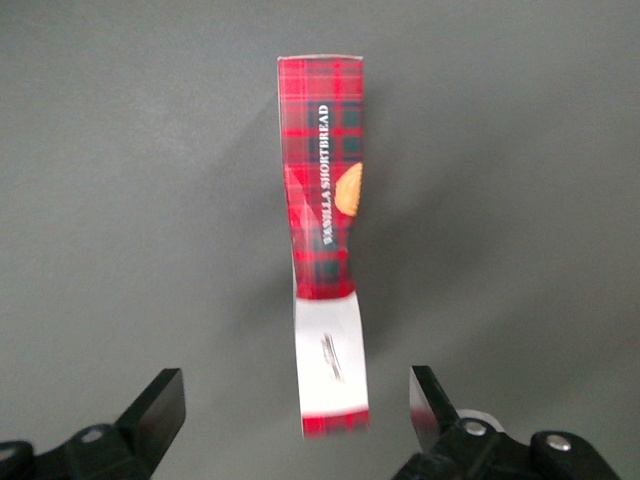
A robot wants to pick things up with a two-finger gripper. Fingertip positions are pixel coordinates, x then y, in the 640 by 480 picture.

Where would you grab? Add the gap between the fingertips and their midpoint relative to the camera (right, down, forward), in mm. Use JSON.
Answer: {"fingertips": [[273, 253], [362, 248]], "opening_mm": 55, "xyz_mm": [-3, 3, 237]}

